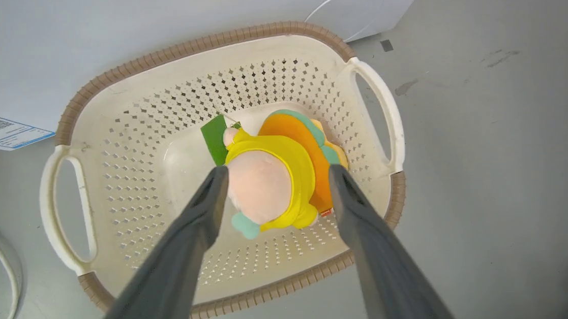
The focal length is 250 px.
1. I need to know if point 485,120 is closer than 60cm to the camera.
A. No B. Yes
B
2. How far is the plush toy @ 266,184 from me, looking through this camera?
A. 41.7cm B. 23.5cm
B
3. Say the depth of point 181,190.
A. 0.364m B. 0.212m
A
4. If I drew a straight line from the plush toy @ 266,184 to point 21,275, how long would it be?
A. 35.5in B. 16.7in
B
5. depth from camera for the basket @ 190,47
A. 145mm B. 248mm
B
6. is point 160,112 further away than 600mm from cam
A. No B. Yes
A
